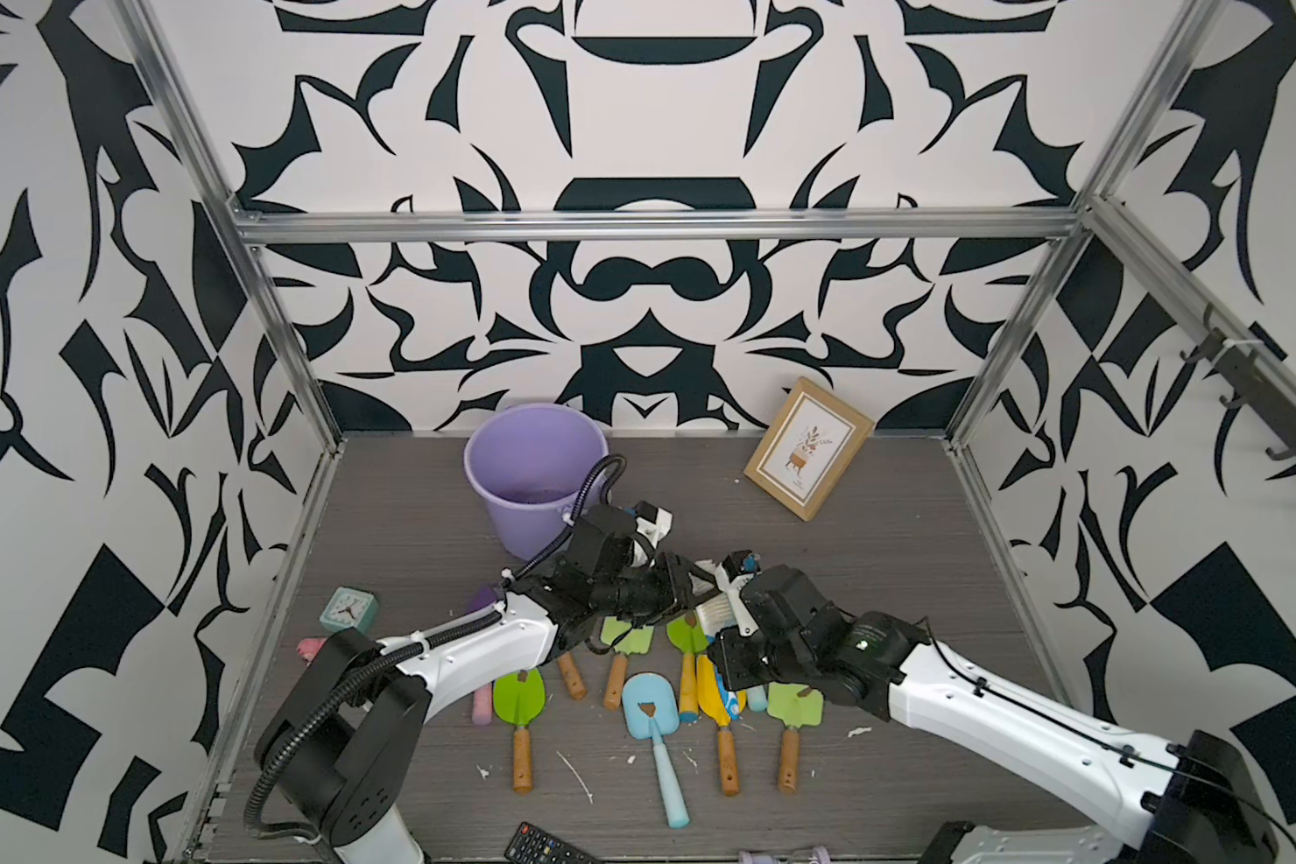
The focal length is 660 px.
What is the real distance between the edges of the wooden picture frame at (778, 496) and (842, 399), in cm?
18.8
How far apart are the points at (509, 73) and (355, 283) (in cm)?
39.6
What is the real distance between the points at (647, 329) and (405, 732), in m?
0.822
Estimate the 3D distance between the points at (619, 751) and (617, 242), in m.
0.722
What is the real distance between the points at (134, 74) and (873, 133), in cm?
90.4
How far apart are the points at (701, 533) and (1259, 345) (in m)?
0.698
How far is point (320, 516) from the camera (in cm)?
118.0
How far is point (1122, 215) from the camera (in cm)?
87.4
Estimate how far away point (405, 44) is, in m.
0.784
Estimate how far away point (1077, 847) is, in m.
0.530
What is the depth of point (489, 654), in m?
0.556
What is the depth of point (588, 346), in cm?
112.4
